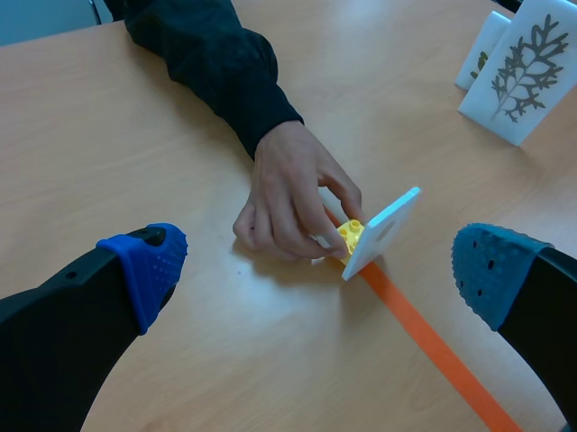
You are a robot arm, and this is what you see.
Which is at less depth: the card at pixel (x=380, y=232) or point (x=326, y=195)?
card at pixel (x=380, y=232)
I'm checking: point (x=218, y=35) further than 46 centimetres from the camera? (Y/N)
N
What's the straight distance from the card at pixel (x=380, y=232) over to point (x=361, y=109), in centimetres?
22.8
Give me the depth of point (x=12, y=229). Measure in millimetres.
312
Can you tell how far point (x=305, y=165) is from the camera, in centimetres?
29.3
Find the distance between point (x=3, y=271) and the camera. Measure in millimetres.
291
